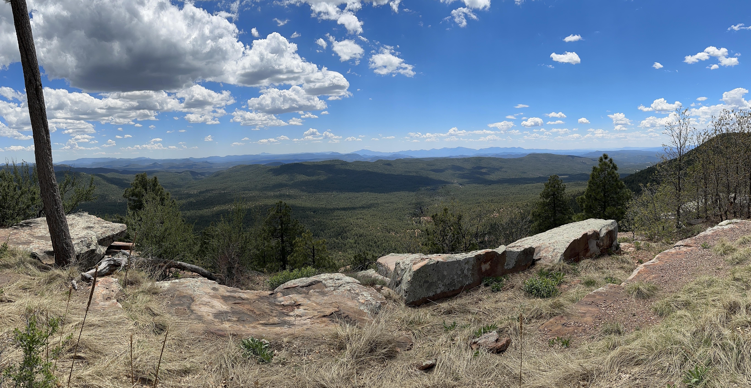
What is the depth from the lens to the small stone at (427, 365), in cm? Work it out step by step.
Edges: (417, 368), (436, 360)
Physical size across the view ≈ 32.4 cm
Apparent size = √((436 − 417)² + (368 − 360)²) = 21 px
Focal length ≈ 310 px
Distance from the camera = focal length × physical size / apparent size = 310 × 32.4 / 21 = 478.3 cm
